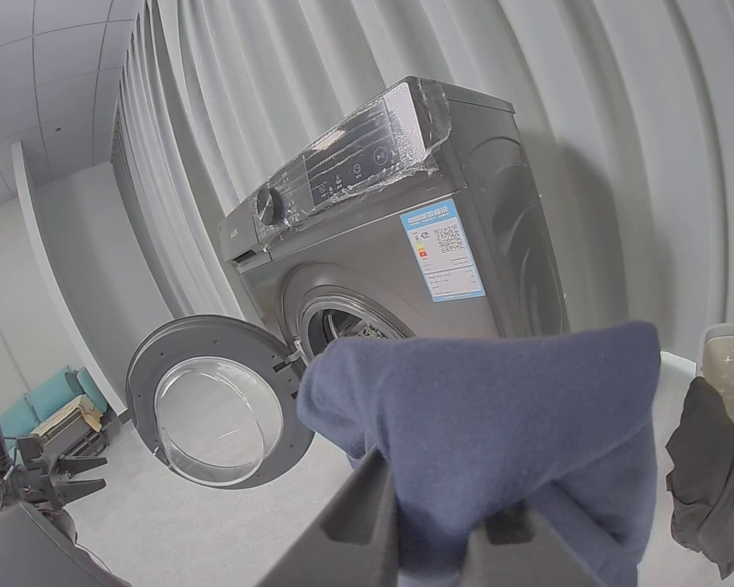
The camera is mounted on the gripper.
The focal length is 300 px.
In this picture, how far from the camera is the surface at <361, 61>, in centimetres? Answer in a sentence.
The z-distance from the camera to the surface at <361, 61> is 79.0 cm.
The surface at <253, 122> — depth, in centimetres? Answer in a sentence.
The surface at <253, 122> sits 121.1 cm from the camera.
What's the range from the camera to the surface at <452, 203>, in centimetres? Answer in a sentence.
The camera depth at the surface at <452, 203> is 27.5 cm.
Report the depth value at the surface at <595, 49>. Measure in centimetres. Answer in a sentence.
The z-distance from the camera to the surface at <595, 49> is 41.0 cm.
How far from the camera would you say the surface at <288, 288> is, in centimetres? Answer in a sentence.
The surface at <288, 288> lies at roughly 58.3 cm from the camera.
